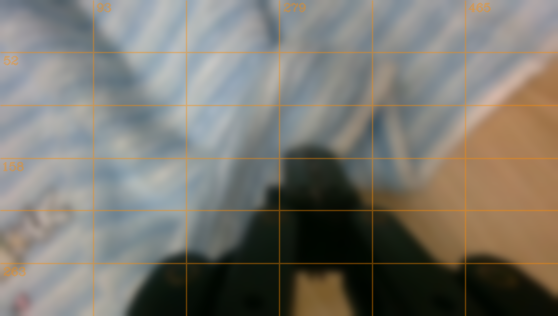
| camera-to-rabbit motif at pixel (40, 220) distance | 0.153 metres |
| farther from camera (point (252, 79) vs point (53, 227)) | point (53, 227) |
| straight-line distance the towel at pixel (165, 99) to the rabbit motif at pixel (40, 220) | 0.094 metres |
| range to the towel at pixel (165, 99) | 0.150 metres |
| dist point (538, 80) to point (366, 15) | 0.087 metres |
